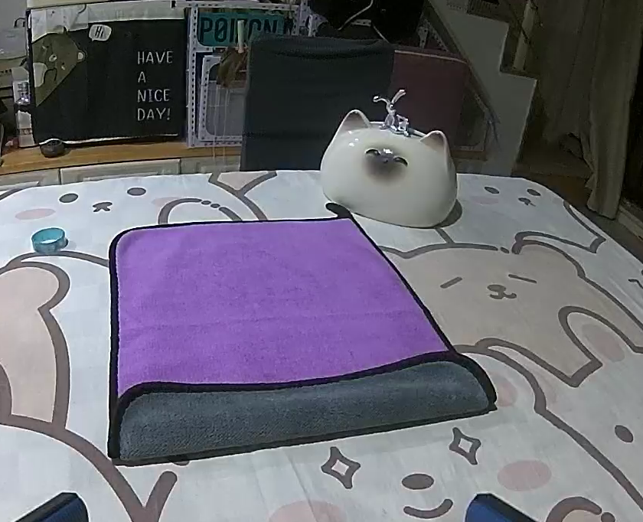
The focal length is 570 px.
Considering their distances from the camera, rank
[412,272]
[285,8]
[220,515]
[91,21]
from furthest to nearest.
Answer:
[285,8]
[91,21]
[412,272]
[220,515]

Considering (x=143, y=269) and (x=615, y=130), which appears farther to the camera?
(x=615, y=130)

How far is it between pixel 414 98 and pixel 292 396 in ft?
6.407

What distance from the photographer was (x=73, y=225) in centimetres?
62.0

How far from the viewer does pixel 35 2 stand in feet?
5.926

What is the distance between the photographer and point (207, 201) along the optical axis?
0.701 meters

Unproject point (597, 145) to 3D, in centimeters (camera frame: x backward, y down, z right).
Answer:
(-294.7, -71.1, 155.7)

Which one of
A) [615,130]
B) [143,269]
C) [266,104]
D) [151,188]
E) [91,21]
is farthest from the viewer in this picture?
[615,130]

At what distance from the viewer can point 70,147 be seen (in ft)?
7.019

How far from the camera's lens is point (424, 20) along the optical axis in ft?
7.287

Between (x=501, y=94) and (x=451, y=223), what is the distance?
203.9 cm

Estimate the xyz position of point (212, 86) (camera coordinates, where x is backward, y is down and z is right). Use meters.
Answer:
(-2.147, -0.696, -0.410)

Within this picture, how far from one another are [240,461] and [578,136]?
3.298 m

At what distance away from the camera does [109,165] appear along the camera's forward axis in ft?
7.002

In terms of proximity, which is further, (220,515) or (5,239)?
(5,239)

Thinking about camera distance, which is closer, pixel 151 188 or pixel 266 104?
pixel 151 188

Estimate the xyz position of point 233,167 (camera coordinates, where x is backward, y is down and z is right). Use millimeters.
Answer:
(-2318, -391, -352)

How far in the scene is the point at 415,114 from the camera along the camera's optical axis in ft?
7.251

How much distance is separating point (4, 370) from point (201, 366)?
0.166m

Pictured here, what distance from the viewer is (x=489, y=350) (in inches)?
20.41

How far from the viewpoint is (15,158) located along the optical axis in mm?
2046

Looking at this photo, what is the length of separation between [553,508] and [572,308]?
30.0 cm

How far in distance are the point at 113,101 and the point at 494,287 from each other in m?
1.913
